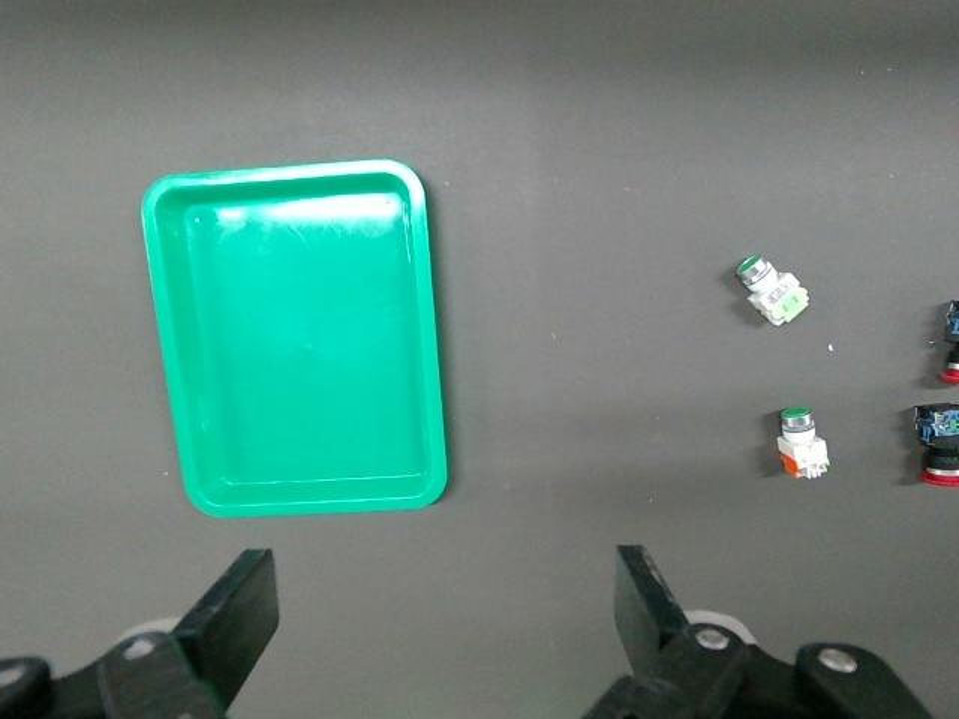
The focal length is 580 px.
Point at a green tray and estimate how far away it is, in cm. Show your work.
Location: (291, 277)
Opposite edges: (280, 168), (308, 513)
Span in pixels = √((308 − 280)² + (513 − 168)²) = 346 px
Physical span ≈ 32.9 cm
Depth = focal length × physical span ÷ span in pixels = 580 × 32.9 ÷ 346 = 55.2 cm
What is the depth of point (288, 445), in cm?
59.3
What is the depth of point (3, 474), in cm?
61.0
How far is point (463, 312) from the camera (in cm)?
56.5
